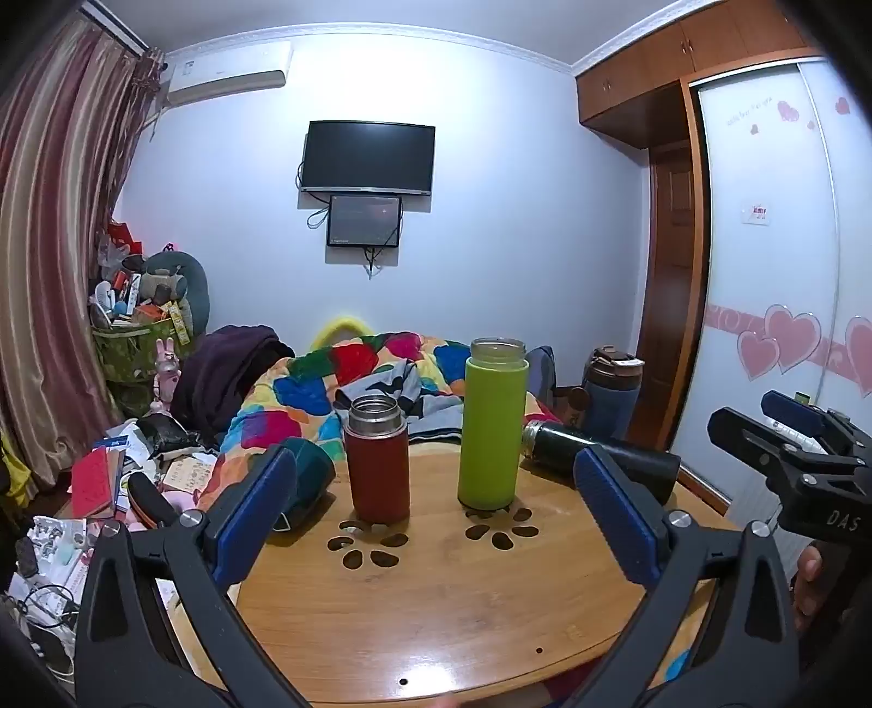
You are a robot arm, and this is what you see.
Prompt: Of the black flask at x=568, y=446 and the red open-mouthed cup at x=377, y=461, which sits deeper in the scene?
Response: The black flask.

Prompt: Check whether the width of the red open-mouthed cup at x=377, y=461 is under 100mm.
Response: Yes.

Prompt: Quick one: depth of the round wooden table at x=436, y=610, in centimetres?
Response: Approx. 20.7cm.

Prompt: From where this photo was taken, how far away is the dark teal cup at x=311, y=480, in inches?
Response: Approx. 11.9in.

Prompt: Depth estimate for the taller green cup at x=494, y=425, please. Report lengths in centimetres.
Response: Approx. 31.5cm.

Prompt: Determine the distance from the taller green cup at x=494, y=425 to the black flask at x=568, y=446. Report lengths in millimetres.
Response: Approx. 131mm.

